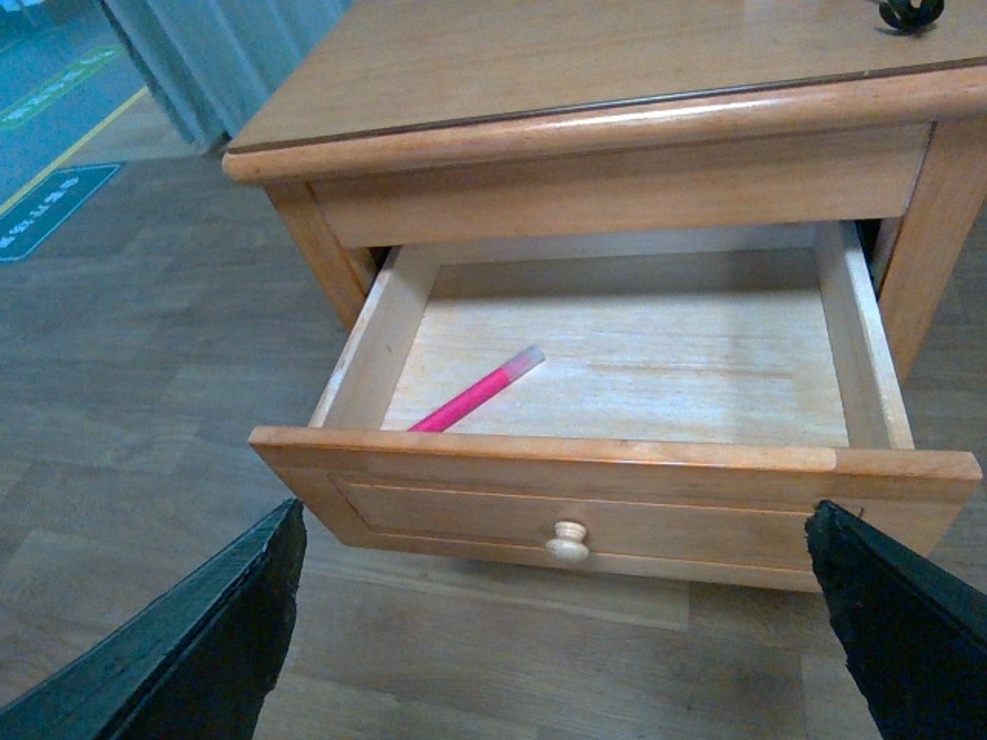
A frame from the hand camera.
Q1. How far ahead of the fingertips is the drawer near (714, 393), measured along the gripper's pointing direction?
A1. 288 mm

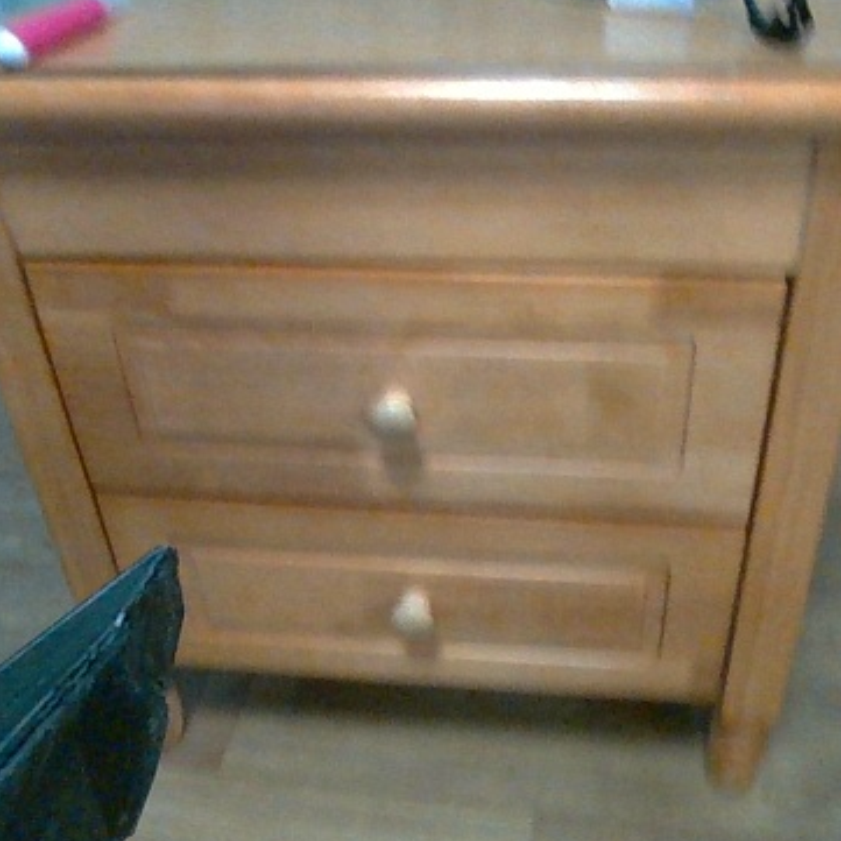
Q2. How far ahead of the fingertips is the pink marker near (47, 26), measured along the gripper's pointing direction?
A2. 375 mm

